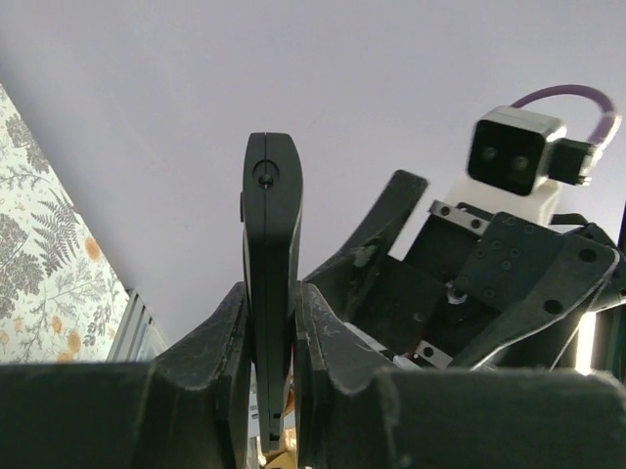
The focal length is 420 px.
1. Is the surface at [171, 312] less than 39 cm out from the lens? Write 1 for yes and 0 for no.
0
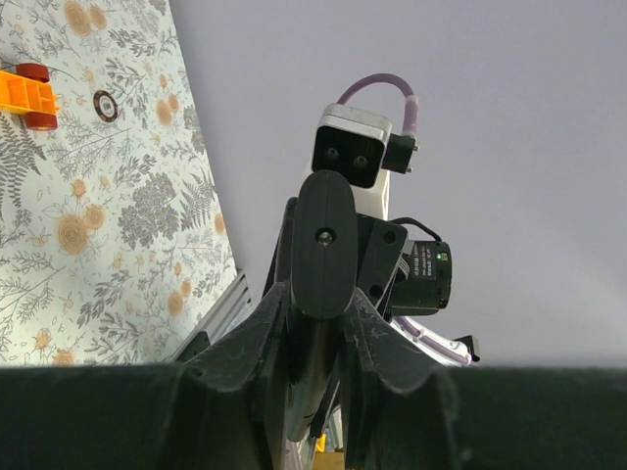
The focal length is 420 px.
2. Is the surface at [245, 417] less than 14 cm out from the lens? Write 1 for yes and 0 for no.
1
